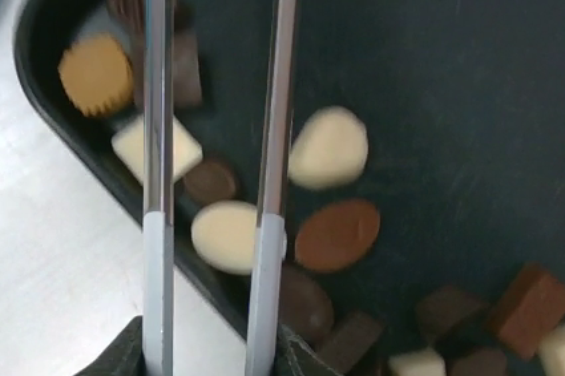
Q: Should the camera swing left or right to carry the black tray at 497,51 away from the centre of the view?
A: left
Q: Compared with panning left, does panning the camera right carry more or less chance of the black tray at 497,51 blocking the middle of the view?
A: more
